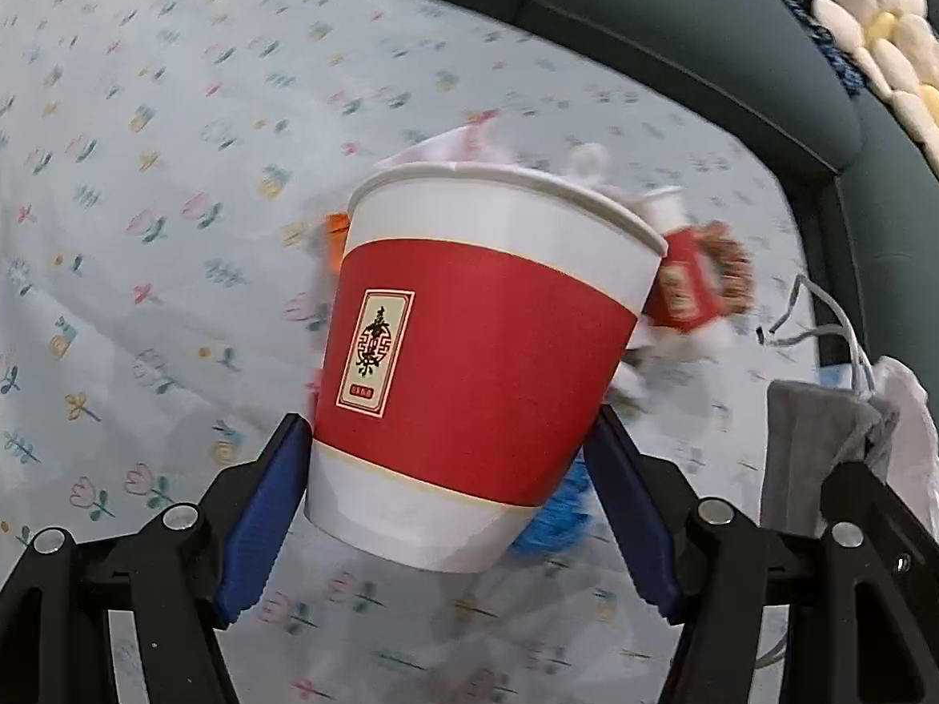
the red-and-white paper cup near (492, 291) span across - 6 centimeters.
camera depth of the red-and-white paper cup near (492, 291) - 10 centimeters.
